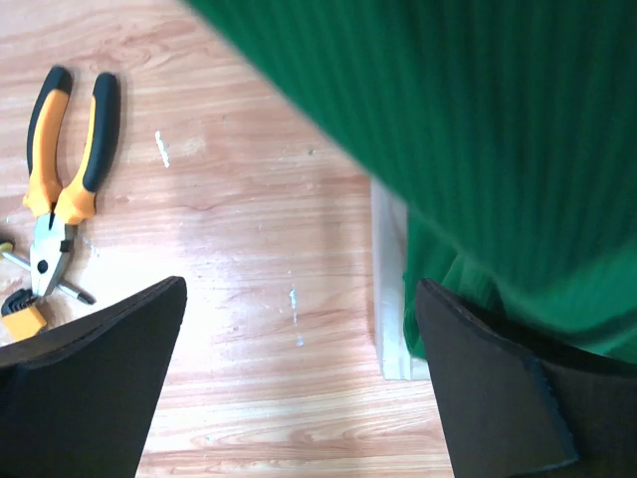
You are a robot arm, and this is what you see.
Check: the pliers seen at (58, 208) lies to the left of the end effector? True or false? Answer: true
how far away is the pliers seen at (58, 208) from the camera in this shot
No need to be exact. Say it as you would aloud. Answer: ten inches
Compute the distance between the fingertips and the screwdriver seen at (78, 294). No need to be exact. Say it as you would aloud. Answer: nine inches
